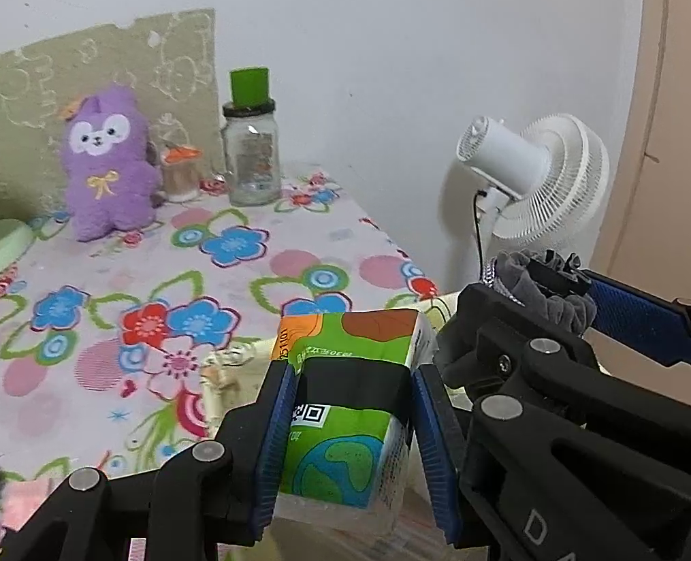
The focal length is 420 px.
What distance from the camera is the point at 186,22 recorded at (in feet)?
1.679

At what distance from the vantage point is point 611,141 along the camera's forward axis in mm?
964

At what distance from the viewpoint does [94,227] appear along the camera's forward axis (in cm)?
48.5

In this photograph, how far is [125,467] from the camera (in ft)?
0.795

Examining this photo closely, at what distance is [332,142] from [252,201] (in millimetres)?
229

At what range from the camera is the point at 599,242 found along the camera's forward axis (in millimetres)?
1119

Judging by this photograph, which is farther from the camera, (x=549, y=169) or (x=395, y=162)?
(x=395, y=162)

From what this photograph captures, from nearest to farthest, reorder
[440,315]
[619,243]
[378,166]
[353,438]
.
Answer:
[353,438], [440,315], [378,166], [619,243]

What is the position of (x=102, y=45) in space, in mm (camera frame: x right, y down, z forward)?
(-367, -348, 477)

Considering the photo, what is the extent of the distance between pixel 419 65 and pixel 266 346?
2.181ft

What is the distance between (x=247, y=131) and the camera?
51.2 centimetres

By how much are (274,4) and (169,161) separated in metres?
0.298

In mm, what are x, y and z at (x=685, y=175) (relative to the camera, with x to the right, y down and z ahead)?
(857, -254, 775)

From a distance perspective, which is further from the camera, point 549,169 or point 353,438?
point 549,169

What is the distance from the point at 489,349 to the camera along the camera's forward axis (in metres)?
0.103

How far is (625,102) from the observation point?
2.982ft

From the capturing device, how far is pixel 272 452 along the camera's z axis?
84mm

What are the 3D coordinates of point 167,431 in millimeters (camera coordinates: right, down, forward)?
(-129, 110, 271)

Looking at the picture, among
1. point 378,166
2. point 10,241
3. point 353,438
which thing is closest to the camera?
point 353,438

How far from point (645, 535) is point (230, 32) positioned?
693mm

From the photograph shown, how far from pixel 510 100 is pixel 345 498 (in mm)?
902

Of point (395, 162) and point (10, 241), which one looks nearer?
point (10, 241)

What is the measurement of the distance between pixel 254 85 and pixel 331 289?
28.6cm
